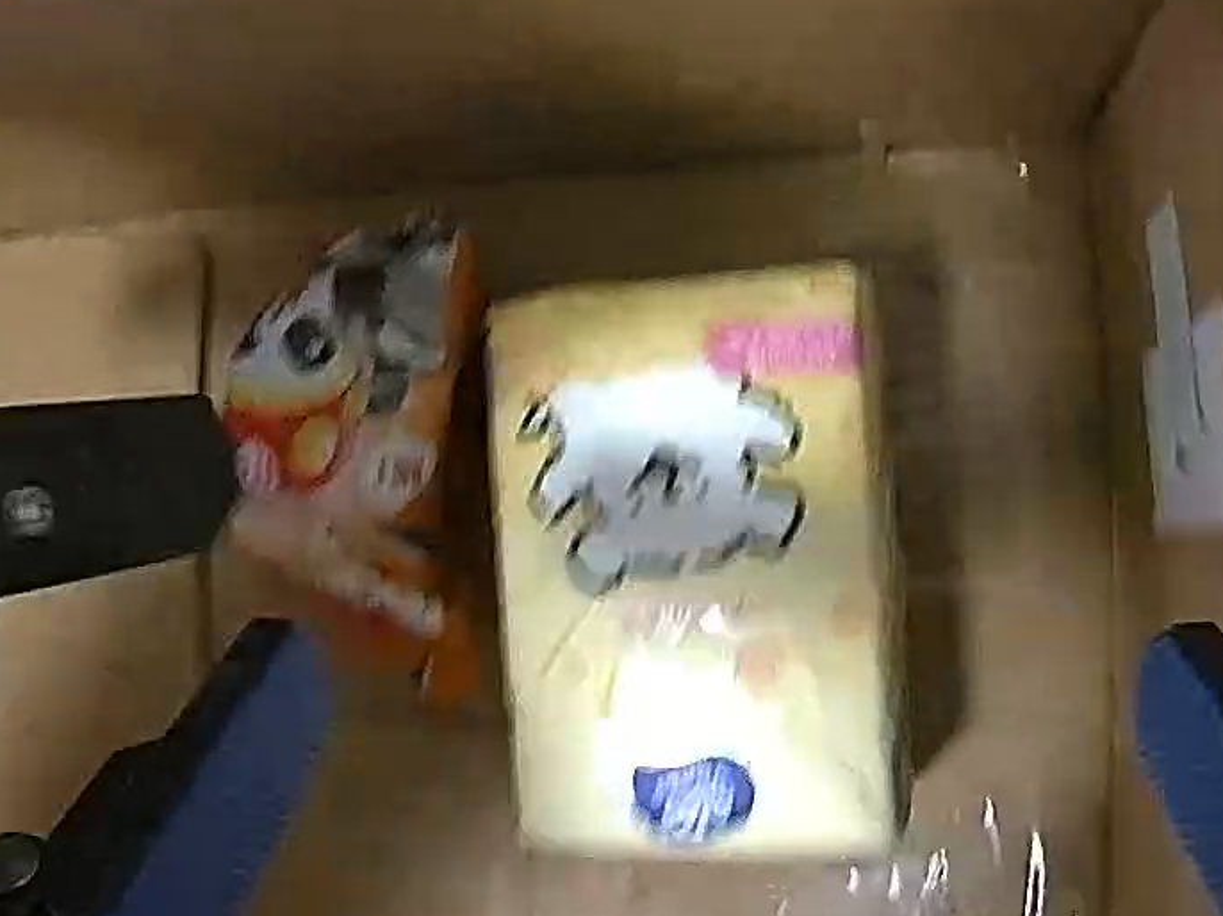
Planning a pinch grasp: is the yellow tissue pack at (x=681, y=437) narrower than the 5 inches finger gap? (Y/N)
Y
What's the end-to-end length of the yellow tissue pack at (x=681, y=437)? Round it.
It measures roughly 0.09 metres.
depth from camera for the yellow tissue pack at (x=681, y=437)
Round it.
0.17 metres from the camera.
